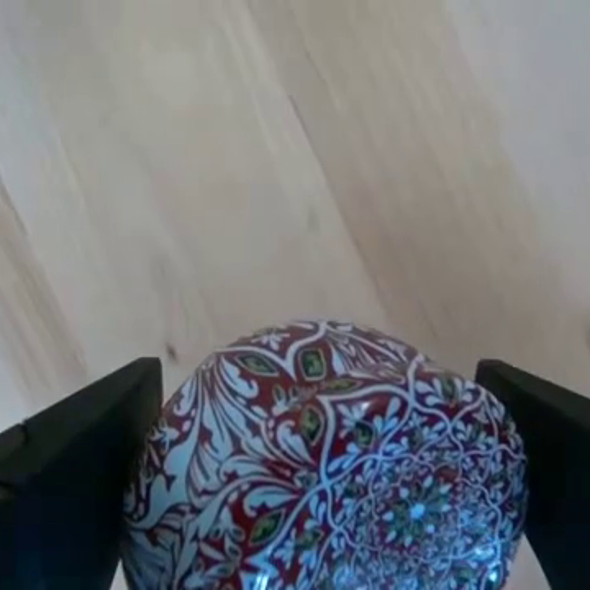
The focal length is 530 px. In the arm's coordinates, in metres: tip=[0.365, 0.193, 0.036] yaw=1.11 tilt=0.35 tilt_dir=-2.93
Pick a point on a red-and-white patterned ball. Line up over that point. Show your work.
Red-and-white patterned ball: at (325, 467)
Going straight down, the gripper lands at: (326, 384)
Offset right in the image ≈ 0.005 m
Offset up in the image ≈ -0.001 m
Image right, in the arm's axes = (cos(yaw), sin(yaw)) = (cos(1.11), sin(1.11)) = (0.445, 0.896)
Image up, in the arm's axes = (-sin(yaw), cos(yaw)) = (-0.896, 0.445)
Move = offset right * image right + offset up * image up = 0.005 * (0.445, 0.896) + (-0.001) * (-0.896, 0.445) = (0.003, 0.004) m
Goal = tip + move = (0.365, 0.193) + (0.003, 0.004) = (0.368, 0.197) m
Distance to move = sqrt(0.003^2 + 0.004^2) = 0.005 m
Lined up to begin with (within 0.02 m)? 0.005 < 0.02, so yes
